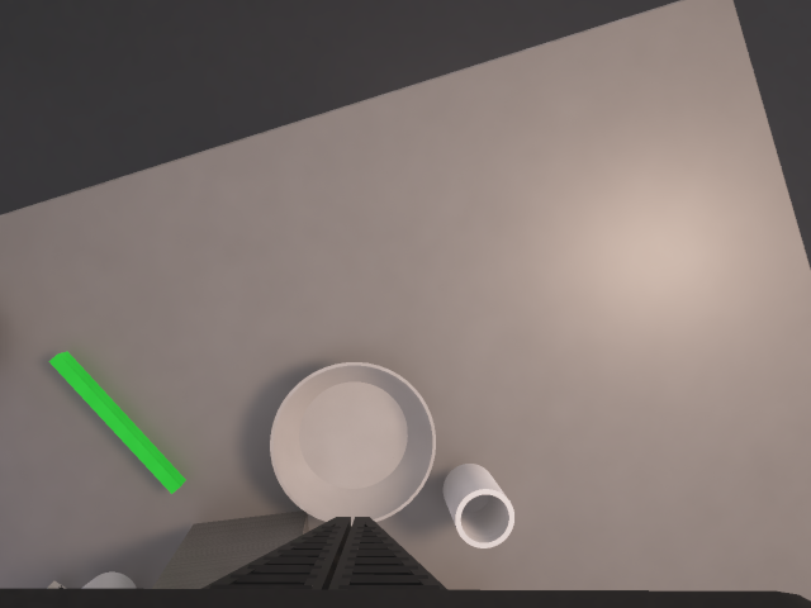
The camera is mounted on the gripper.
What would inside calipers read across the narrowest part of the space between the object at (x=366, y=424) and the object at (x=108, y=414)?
approximately 8.0 cm
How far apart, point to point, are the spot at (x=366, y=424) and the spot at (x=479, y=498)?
approximately 11.7 cm
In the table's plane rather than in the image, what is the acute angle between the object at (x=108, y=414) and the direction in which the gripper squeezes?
approximately 49°
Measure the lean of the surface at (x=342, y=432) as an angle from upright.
approximately 90°
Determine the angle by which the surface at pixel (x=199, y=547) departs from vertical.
approximately 0°
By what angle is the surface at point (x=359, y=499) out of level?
approximately 52°
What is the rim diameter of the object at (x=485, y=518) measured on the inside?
approximately 3.7 cm
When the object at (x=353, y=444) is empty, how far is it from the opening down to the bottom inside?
approximately 2.7 cm
